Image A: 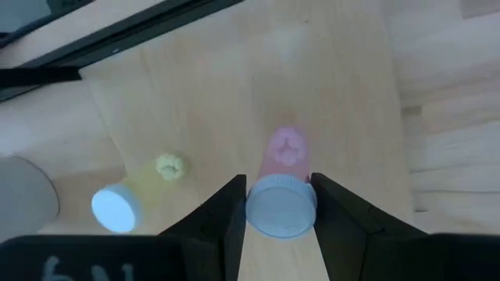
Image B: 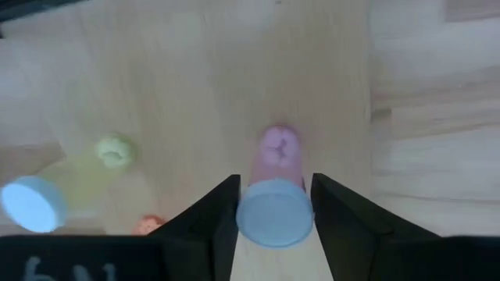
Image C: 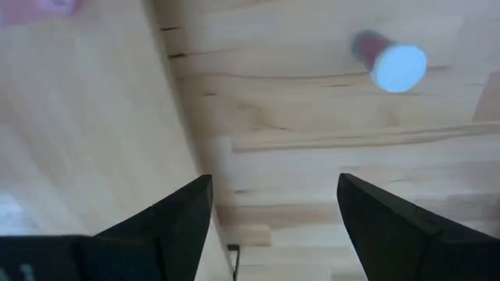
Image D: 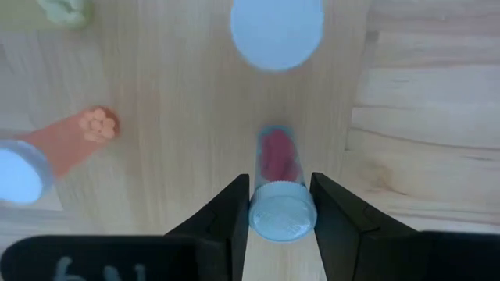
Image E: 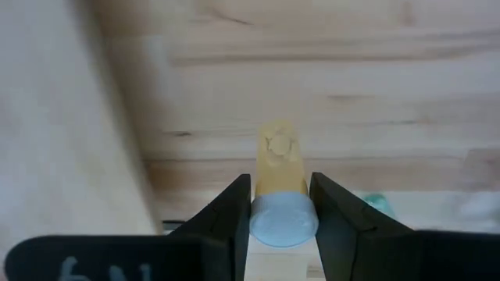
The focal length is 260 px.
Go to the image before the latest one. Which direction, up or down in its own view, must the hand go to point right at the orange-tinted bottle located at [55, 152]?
up
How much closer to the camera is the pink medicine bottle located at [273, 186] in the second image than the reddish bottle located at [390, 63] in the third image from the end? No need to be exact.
5 centimeters
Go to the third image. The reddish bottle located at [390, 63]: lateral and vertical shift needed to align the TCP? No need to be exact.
6 centimeters right; 5 centimeters up
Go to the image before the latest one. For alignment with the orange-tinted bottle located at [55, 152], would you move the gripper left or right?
left
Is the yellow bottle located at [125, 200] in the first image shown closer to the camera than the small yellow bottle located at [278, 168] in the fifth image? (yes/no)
no
